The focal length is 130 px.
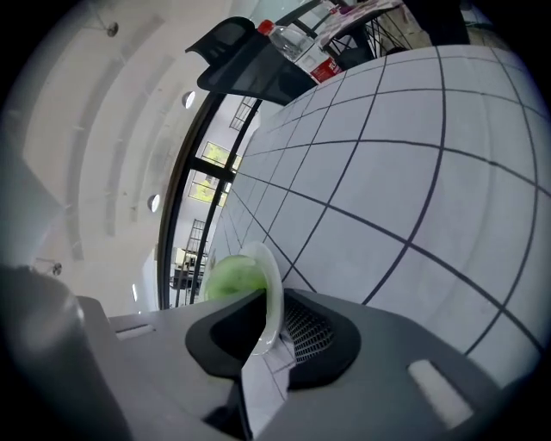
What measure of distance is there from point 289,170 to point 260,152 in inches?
7.16

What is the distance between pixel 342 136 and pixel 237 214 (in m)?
0.279

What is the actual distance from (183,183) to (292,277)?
24.74 inches

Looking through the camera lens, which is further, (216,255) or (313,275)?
(216,255)

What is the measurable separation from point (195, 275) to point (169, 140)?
5293 mm

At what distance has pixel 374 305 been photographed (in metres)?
0.060

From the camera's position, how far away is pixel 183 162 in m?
0.471

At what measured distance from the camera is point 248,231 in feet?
0.785

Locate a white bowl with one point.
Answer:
[275,288]

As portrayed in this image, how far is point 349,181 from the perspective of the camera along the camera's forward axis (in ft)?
0.325

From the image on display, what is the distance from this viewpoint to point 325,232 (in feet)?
0.352

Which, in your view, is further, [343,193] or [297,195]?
[297,195]

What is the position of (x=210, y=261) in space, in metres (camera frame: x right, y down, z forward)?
(-0.266, 0.158, 0.485)

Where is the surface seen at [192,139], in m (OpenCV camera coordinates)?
(-0.366, -0.364, 0.454)

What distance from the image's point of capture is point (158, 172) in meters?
3.632

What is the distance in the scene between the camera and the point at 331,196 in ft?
0.364

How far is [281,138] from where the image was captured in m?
0.238

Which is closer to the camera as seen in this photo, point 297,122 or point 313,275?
point 313,275
